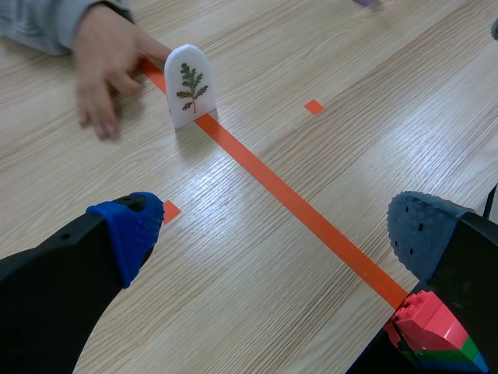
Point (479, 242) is 20.7 cm above the table.
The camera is 27.6 cm above the table.
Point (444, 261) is 19.3 cm above the table.
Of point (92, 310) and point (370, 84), point (92, 310) is higher.
